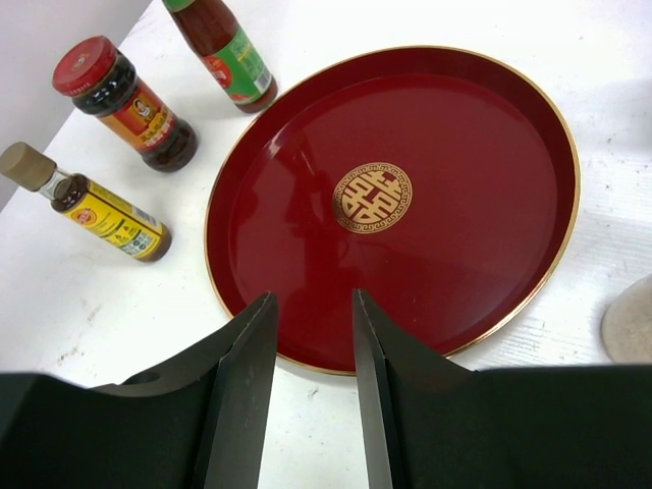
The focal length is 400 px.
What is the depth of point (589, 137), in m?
0.300
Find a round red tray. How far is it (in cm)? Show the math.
Position in the image: (411, 177)
Opposite edges: (205, 241), (578, 172)
Apparent size = √((578 - 205)² + (241 - 172)²) = 379 px
Actual size ≈ 29.4 cm
Distance from the camera = focal length × actual size / apparent size = 400 × 29.4 / 379 = 31.0 cm
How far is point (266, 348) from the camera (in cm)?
12.6
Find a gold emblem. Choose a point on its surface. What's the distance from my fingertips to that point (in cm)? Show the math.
Where the fingertips would meet: at (314, 300), depth ≈ 14.9 cm
Gold emblem: at (372, 198), depth ≈ 34.0 cm
Forward = object depth - fingertip depth = 34.0 - 14.9 = 19.1 cm
Right of the fingertips ≈ 4.3 cm
Down from the fingertips ≈ -6.1 cm
Straight-line distance = √(forward² + right² + down²) = √(19.1² + 4.3² + (-6.1)²) = 20.5 cm
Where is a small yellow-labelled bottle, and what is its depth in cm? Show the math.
Position in the image: (75, 196)
Opposite edges: (73, 220), (95, 183)
Apparent size = √((95 - 73)² + (220 - 183)²) = 43 px
Actual size ≈ 3.5 cm
Distance from the camera = focal length × actual size / apparent size = 400 × 3.5 / 43 = 32.6 cm
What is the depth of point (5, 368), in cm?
41.7
